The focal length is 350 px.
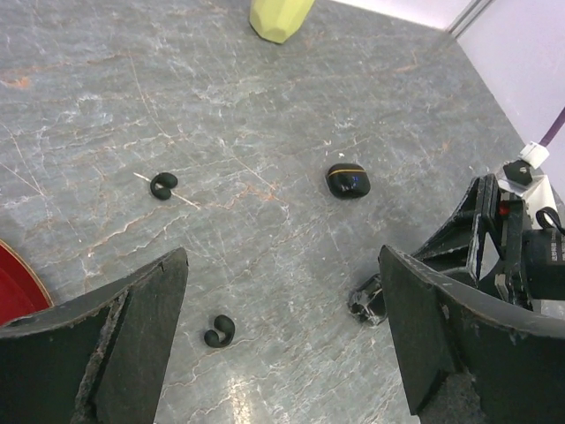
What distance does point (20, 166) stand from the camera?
0.934ft

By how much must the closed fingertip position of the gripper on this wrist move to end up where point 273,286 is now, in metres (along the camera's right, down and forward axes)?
(-0.012, 0.051, 0.182)

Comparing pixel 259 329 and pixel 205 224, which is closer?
pixel 259 329

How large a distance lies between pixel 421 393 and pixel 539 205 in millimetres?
294

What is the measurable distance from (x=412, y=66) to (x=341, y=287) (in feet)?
1.645

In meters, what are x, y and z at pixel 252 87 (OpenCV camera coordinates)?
(-0.045, -0.162, 0.445)

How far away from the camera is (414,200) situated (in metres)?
0.478

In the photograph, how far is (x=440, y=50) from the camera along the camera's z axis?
751 millimetres

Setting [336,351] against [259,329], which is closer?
[259,329]

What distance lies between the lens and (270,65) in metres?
0.480

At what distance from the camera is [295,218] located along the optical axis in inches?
14.89

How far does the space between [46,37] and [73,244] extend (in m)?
0.232

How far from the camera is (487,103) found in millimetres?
727

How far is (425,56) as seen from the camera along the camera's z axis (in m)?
0.704

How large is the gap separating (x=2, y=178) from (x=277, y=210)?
0.790 ft

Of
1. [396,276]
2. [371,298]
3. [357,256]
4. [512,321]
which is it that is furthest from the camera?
[357,256]

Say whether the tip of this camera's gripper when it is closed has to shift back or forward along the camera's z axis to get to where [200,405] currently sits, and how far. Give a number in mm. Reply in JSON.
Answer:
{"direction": "forward", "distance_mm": 112}

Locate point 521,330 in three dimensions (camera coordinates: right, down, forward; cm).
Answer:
(4.4, 2.2, 6.5)

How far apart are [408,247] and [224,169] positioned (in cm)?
24.3

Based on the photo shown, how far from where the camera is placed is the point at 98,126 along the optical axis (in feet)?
1.085

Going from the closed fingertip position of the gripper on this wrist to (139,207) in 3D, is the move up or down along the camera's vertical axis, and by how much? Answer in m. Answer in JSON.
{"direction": "up", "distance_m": 0.024}

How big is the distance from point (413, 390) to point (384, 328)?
0.866 ft

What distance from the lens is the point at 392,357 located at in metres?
0.350

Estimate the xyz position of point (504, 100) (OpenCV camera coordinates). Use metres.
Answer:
(0.484, -0.252, 0.764)

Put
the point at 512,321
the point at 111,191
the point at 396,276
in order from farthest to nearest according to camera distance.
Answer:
the point at 111,191
the point at 396,276
the point at 512,321

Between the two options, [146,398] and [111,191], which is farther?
[111,191]

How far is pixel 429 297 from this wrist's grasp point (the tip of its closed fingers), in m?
0.065
